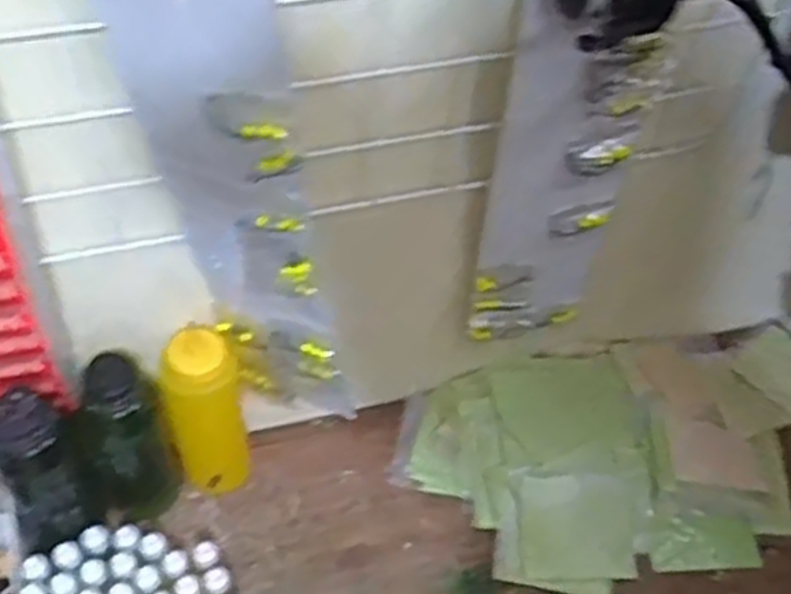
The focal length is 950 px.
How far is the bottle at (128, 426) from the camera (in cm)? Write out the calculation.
Edges: (97, 354), (152, 520)
Real span ≈ 14.0 cm
Span in pixels = √((152 - 97)² + (520 - 354)²) = 175 px
Distance from the camera = focal length · real span / span in pixels = 950 · 14.0 / 175 = 76.0 cm
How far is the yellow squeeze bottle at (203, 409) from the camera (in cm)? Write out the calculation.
Edges: (188, 325), (219, 495)
Real span ≈ 14.1 cm
Span in pixels = √((219 - 188)² + (495 - 325)²) = 173 px
Distance from the camera = focal length · real span / span in pixels = 950 · 14.1 / 173 = 77.4 cm
